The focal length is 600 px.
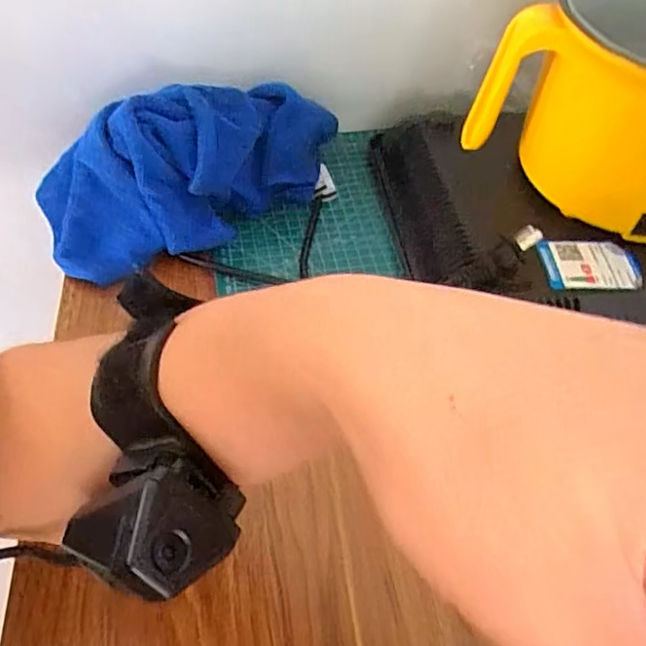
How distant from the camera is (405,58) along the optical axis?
575 millimetres

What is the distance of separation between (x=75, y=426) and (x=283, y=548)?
0.150m

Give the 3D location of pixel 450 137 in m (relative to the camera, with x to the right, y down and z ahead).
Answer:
(0.114, -0.165, 0.539)

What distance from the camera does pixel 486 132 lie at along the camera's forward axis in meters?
0.438

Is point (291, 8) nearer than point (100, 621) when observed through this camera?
No

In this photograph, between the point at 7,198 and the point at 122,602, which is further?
the point at 7,198

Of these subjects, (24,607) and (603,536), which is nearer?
(603,536)

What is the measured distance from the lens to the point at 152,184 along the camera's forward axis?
44.6 centimetres

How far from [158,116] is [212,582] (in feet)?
1.028

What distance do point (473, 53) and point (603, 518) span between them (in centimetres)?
56.5

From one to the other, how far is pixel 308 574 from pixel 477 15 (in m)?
0.469

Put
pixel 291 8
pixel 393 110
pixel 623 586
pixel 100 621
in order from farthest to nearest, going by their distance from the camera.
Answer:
pixel 393 110
pixel 291 8
pixel 100 621
pixel 623 586

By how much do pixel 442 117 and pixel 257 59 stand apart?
17.2cm

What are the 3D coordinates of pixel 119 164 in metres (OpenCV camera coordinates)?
(-0.150, -0.116, 0.445)

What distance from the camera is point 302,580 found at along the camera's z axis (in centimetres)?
33.0

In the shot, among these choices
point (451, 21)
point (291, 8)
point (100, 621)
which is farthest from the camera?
point (451, 21)

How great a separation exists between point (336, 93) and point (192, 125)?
0.717 ft

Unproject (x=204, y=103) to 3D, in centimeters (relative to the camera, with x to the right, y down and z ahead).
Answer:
(-8.7, -16.2, 44.7)

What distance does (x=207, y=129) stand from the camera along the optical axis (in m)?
0.455

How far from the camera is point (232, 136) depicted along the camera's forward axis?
0.467 m

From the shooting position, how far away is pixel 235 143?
0.471 metres

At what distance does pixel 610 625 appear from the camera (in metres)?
0.107

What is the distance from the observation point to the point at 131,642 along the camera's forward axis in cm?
30.5
